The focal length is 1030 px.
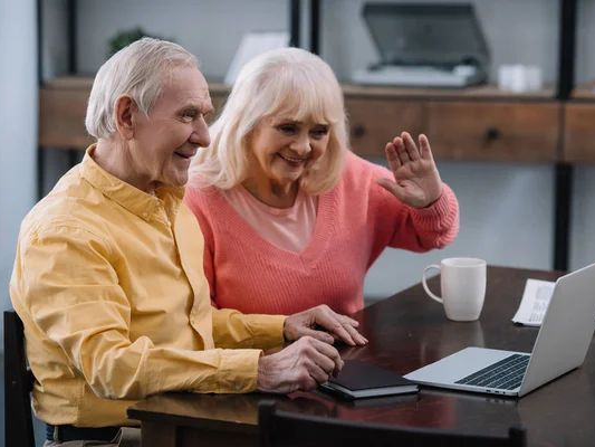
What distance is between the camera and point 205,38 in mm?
4510

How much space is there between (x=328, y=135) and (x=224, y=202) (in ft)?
0.90

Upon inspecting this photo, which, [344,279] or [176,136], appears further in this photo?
[344,279]

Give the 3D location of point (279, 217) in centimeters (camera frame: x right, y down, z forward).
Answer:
(-4, -1, 227)

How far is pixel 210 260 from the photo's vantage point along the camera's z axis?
7.25ft

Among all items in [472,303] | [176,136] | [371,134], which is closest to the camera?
[176,136]

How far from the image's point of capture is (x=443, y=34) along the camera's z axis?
13.4 feet

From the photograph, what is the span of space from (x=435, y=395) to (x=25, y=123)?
9.76ft

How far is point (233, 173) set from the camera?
2.22 meters

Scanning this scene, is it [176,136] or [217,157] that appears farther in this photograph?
[217,157]

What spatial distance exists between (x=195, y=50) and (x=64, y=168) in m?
0.80

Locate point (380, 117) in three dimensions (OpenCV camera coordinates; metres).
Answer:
(0.31, -0.40, 3.90)

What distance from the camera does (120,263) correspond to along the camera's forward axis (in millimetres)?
1663

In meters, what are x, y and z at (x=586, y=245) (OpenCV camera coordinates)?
(1.20, 0.09, 4.28)

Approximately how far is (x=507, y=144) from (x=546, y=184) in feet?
1.90

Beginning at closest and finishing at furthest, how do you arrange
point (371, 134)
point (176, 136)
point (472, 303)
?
point (176, 136) → point (472, 303) → point (371, 134)

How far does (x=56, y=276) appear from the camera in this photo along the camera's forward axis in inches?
60.8

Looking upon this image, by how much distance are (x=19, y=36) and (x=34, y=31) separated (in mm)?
127

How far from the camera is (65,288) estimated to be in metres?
1.53

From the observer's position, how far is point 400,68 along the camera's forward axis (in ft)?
13.2

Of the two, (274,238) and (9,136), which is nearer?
(274,238)

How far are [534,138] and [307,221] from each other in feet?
5.78

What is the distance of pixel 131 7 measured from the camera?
4573 millimetres
